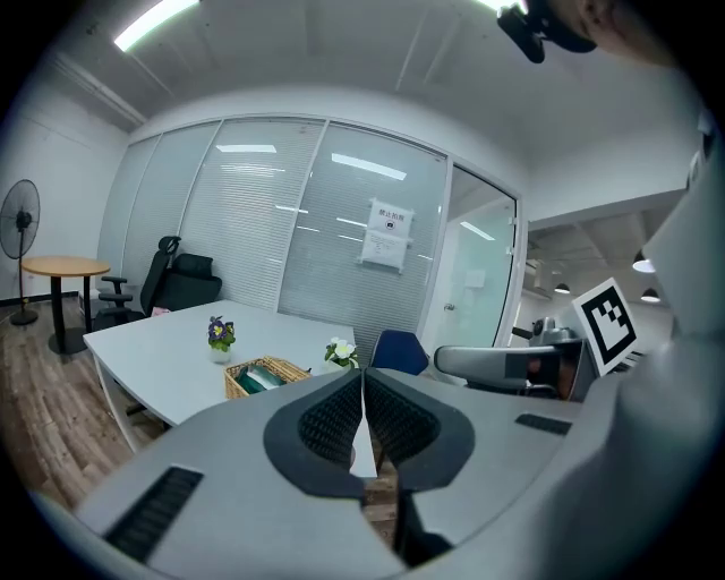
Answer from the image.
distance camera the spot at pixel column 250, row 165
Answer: 106.6 cm
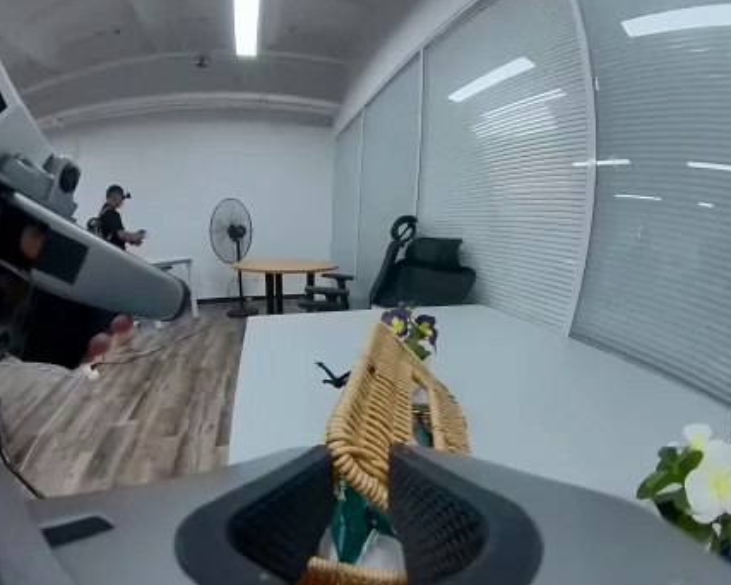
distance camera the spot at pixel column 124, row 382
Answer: 131.6 cm
